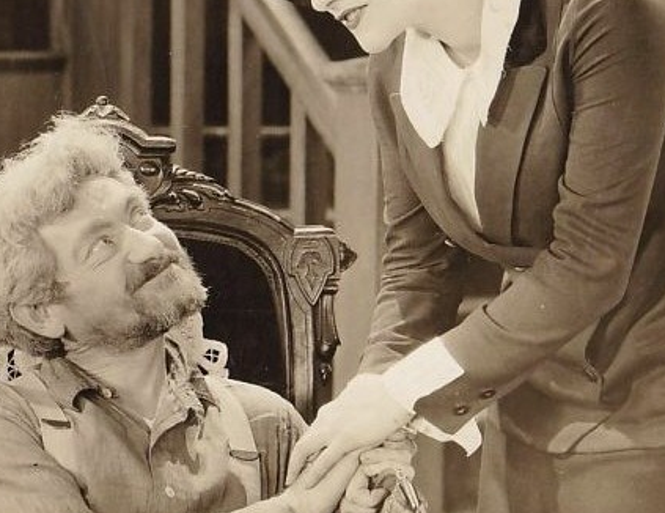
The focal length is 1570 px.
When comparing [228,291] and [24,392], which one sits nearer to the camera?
[24,392]

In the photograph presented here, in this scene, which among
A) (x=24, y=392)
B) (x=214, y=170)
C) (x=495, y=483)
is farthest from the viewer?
(x=214, y=170)

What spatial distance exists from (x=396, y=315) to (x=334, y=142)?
0.45 metres

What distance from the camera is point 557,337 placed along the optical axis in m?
2.10

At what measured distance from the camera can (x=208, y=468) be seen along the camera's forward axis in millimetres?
2054

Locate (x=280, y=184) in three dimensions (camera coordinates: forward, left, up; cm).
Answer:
(284, 9, 13)

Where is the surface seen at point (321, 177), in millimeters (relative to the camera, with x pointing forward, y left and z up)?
(2752, 20, 139)

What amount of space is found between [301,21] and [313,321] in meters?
0.57

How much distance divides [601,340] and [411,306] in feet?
0.89

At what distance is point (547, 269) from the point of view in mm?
2063

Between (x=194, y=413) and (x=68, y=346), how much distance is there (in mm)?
191

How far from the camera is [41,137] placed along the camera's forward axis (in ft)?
6.76

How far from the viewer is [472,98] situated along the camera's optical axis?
209 centimetres

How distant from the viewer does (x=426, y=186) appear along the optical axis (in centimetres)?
218

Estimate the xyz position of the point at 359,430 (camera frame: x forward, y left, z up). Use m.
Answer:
(2.07, -0.03, -0.23)

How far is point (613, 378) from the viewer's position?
2.18 metres

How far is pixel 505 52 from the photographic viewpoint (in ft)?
6.75

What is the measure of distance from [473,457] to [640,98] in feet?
2.41

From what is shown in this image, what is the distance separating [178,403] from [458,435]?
16.1 inches

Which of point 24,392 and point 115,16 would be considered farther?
point 115,16

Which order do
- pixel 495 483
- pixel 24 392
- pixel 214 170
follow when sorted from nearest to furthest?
1. pixel 24 392
2. pixel 495 483
3. pixel 214 170

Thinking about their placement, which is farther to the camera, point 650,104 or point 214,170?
point 214,170

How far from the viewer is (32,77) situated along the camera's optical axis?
249cm
